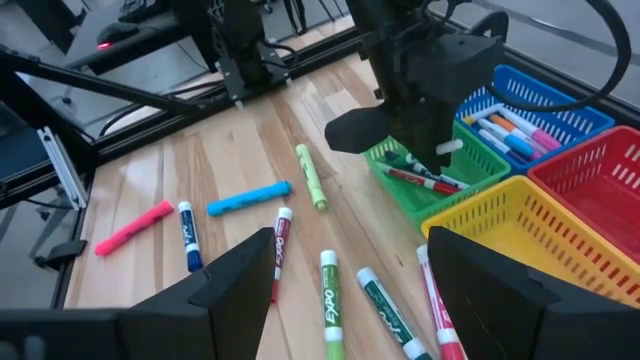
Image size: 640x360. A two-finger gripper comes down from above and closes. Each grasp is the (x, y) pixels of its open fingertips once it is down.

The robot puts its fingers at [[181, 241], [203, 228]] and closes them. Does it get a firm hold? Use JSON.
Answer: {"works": true}

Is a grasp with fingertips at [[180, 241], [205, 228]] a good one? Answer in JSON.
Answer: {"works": true}

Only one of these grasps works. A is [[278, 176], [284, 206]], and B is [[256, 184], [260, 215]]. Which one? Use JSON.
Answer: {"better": "B", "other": "off_balance"}

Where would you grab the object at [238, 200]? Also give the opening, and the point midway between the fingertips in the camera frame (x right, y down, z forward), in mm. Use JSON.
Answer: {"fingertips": [[247, 216], [252, 187]], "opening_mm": 53, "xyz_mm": [-98, 27, 451]}

